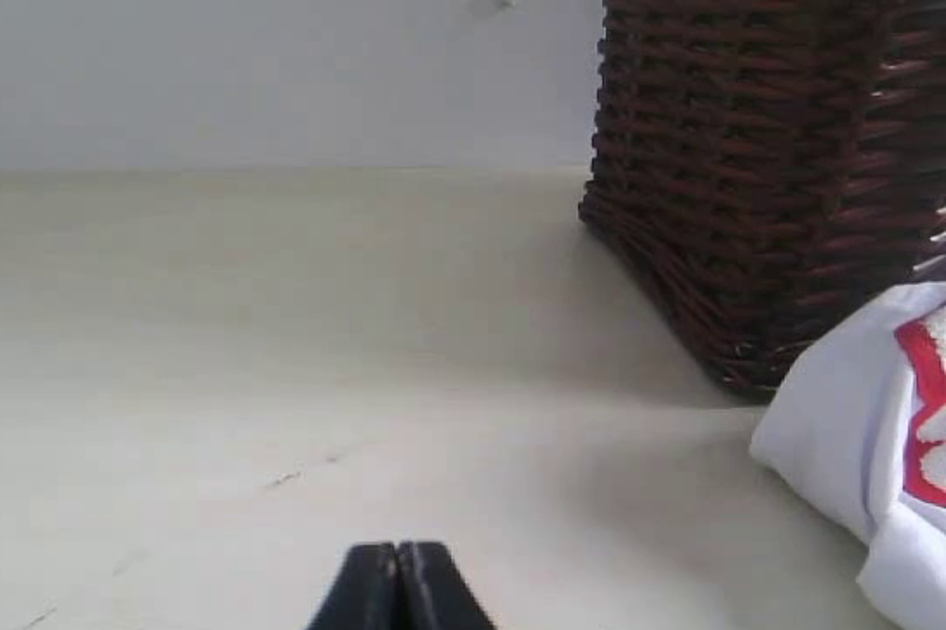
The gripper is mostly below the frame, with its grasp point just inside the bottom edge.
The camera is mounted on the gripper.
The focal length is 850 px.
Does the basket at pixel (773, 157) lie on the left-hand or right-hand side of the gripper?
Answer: right
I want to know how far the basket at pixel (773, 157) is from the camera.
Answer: approximately 15.4 in
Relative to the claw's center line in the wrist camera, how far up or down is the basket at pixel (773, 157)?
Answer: up by 1.1 in
